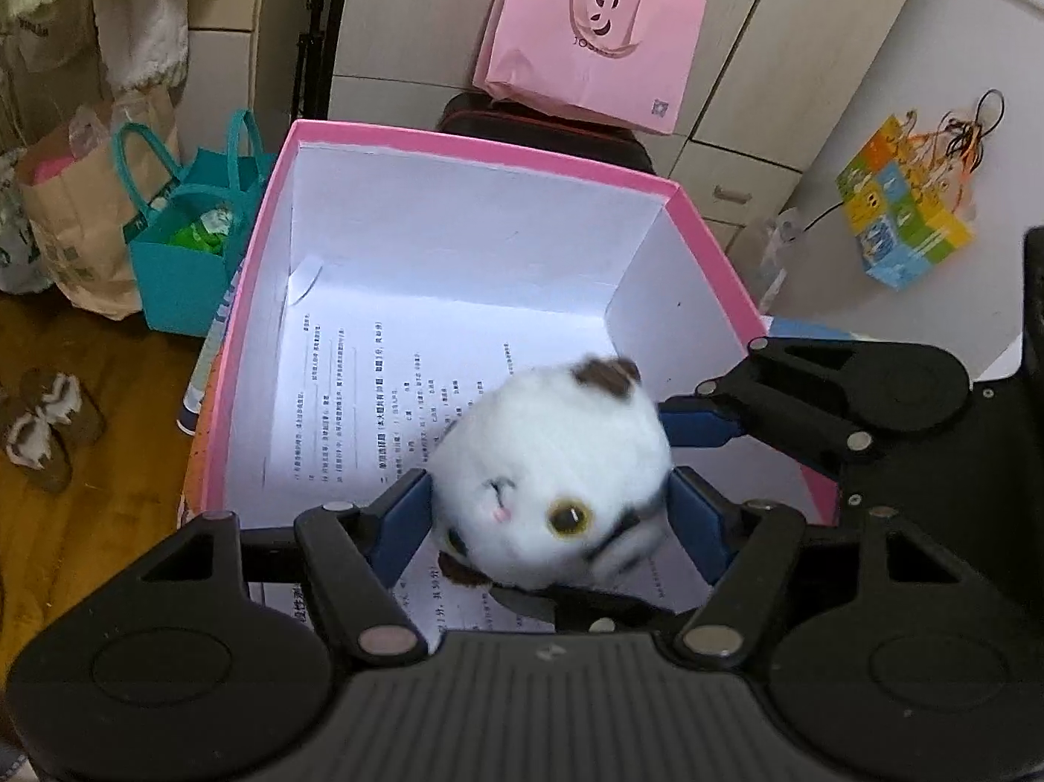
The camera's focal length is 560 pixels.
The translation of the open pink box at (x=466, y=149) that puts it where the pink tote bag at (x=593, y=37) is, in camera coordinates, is 4.3 inches right, 14.6 inches up and 19.0 inches forward.
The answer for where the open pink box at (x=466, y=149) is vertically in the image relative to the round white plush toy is up.
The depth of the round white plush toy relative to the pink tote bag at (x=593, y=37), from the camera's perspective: closer.
